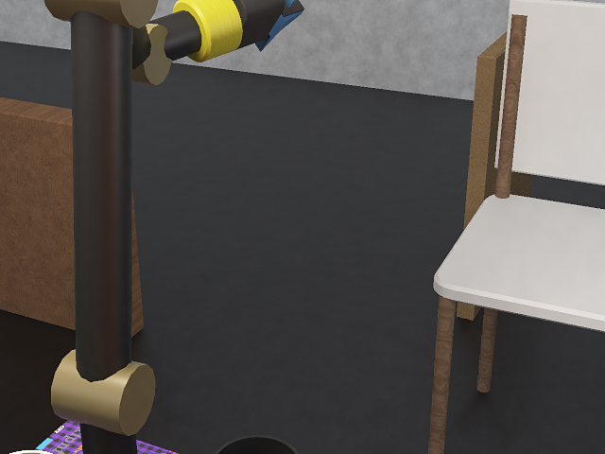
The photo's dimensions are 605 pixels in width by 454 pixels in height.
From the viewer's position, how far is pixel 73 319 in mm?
2334

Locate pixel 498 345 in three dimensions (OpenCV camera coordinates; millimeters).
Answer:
(460, 278, 2298)

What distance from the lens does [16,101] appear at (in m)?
2.233

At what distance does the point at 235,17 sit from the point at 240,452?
42.8cm

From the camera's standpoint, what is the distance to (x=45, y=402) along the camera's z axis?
208.8 cm

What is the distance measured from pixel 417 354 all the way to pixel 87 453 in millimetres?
1551

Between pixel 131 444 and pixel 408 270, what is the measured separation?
1895 mm

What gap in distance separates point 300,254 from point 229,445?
6.329ft

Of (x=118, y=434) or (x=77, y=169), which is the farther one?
(x=118, y=434)

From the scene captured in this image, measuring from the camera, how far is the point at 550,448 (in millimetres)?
1956

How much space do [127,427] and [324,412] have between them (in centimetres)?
133.8

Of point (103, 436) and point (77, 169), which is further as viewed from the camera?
point (103, 436)

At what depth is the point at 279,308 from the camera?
2449 mm

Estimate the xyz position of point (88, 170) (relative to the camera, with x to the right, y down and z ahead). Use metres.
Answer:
(-0.154, -0.040, 0.698)

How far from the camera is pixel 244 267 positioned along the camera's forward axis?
8.696 ft

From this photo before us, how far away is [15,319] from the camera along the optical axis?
2400mm

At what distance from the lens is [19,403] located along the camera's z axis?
208.4 cm

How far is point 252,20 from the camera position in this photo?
977 mm

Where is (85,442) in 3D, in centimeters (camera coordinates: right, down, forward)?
(-17.4, 17.2, 77.7)

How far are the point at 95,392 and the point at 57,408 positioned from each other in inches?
1.57
